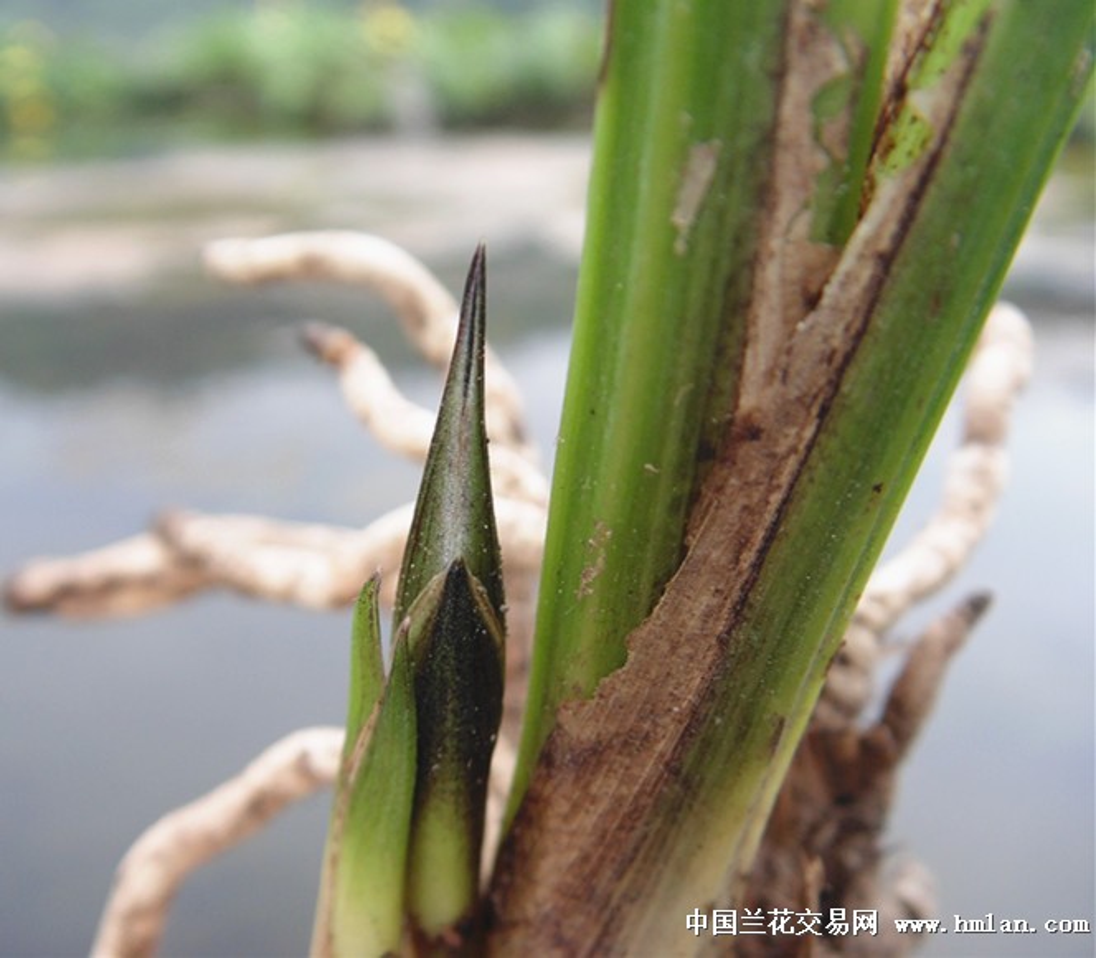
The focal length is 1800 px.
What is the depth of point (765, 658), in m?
0.116
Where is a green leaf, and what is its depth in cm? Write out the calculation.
Position in the image: (368, 803)
Opposite edges: (359, 952), (375, 582)
Span in pixels = sqrt((375 - 359)^2 + (952 - 582)^2) = 370 px
True span: about 2.5 cm
Depth = focal length * true span / span in pixels = 1800 * 2.5 / 370 = 12.2 cm
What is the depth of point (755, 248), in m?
0.108
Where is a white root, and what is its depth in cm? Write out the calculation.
Position in the image: (949, 521)
Opposite edges: (837, 725), (1029, 326)
Span in pixels = sqrt((1029 - 837)^2 + (725 - 326)^2) = 443 px
True span: about 4.3 cm
Depth = focal length * true span / span in pixels = 1800 * 4.3 / 443 = 17.5 cm
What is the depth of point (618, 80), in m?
0.104
